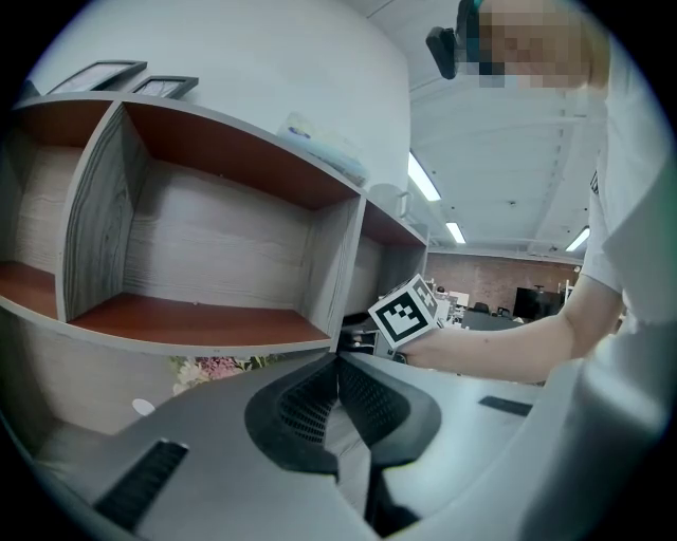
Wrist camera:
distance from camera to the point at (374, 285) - 46.3cm
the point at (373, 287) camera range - 46.0cm
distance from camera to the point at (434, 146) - 148.0cm
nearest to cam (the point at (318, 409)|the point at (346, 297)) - The point at (318, 409)
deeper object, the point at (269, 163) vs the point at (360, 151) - The point at (360, 151)
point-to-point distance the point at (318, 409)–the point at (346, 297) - 14.8cm
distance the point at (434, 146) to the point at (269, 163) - 229.9cm
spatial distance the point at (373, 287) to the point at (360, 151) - 35.1cm
